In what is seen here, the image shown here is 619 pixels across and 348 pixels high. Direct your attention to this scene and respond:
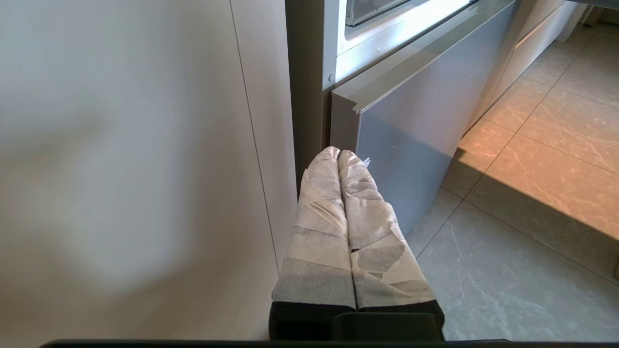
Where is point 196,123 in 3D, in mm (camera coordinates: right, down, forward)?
(-110, -53, 313)

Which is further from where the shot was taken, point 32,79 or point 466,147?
point 466,147

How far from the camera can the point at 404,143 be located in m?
0.569

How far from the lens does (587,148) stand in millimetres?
1460

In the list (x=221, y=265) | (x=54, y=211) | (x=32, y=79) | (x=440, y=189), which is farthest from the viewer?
(x=440, y=189)

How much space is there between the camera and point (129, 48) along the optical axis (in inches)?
9.20

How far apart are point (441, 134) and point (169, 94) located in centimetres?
64.6

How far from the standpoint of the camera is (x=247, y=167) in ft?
1.335

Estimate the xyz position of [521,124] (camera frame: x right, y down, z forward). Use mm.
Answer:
(1060, -260, 1573)

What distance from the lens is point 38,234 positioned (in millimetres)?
255

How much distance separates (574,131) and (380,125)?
5.296 feet

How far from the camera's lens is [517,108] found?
1.662 meters

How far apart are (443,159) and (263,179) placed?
66.5 cm

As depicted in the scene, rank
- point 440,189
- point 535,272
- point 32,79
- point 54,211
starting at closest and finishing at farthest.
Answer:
point 32,79 < point 54,211 < point 535,272 < point 440,189

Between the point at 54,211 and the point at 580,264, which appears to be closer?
the point at 54,211

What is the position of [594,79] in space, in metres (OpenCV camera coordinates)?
(1.655, -0.560, 1.829)

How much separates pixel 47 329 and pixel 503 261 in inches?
48.26

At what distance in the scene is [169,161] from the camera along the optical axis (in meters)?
0.314

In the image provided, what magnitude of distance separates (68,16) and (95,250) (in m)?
0.206

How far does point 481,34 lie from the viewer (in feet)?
1.976

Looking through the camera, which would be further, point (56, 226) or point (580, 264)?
point (580, 264)

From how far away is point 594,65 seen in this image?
1922 mm

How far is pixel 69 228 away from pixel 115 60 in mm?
150
